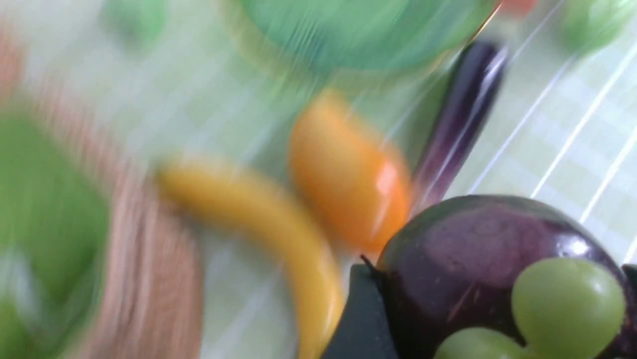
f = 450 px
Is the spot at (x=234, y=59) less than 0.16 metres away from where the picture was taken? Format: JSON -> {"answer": false}
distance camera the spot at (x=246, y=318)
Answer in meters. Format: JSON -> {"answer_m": 0.313}
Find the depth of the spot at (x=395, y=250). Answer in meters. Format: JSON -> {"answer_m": 0.110}
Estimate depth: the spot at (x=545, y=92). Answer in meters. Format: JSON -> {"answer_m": 0.391}
